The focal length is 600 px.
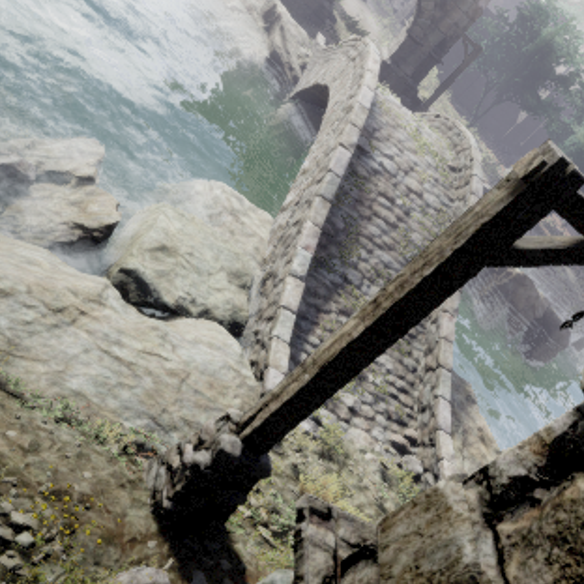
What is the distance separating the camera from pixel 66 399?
6633 mm

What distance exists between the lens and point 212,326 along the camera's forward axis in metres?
9.41

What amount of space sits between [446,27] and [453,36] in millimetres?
1508

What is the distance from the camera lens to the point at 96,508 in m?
5.31

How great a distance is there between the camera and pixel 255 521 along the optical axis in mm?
6805

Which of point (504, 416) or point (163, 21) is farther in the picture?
point (163, 21)

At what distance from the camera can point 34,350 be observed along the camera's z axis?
22.3 ft

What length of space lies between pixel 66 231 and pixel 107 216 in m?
0.67

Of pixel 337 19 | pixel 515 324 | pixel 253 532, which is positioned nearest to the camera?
pixel 253 532

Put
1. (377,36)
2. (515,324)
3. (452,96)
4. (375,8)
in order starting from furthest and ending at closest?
(375,8) > (452,96) > (377,36) > (515,324)

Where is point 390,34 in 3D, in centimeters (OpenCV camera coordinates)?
(707, -1839, 4189)

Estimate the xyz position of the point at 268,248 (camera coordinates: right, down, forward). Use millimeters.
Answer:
(-462, -948, 12665)

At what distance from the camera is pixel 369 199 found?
13406 millimetres

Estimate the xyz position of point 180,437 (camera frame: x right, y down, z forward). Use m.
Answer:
(-1.31, 1.72, 7.30)

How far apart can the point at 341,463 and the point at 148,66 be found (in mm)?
13864

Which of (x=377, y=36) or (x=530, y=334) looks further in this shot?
(x=377, y=36)

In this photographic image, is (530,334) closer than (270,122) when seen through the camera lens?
No

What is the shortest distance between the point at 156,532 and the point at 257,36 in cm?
2076

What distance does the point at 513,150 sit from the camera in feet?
160

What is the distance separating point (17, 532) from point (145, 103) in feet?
45.6

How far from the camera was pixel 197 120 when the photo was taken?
18064 mm

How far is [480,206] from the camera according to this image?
13.5 ft

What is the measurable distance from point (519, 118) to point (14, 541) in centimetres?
5008
